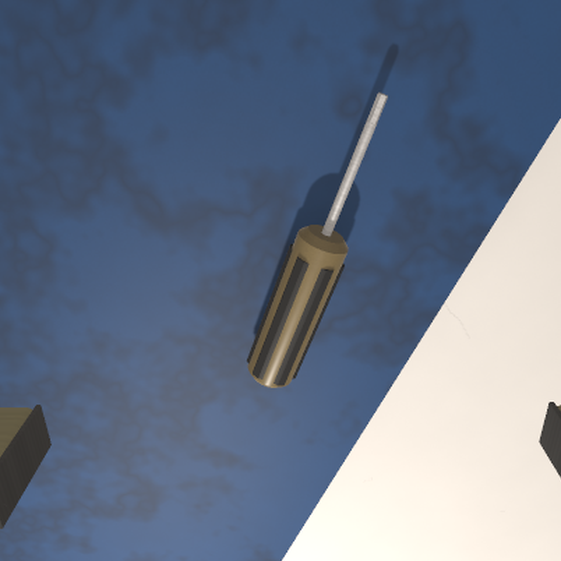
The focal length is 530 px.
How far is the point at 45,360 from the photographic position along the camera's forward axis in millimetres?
251

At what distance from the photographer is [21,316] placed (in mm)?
239

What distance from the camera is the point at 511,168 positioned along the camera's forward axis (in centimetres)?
20.6

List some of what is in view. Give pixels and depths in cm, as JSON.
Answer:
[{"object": "screwdriver", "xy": [306, 283], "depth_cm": 20.6}]

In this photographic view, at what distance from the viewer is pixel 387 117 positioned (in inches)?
7.81

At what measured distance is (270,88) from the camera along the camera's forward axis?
0.194 meters

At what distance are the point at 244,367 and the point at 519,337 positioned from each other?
12.9 cm

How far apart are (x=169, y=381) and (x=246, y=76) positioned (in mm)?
143

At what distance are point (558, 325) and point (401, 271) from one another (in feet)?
0.268

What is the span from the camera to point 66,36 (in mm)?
187

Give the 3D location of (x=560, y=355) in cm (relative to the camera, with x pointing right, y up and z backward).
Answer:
(13.3, -3.6, -24.9)

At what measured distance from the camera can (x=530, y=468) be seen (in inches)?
11.18

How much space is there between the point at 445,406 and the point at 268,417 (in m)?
0.089

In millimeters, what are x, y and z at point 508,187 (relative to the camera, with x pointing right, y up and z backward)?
(90, 37, -210)

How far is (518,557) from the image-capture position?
319 mm
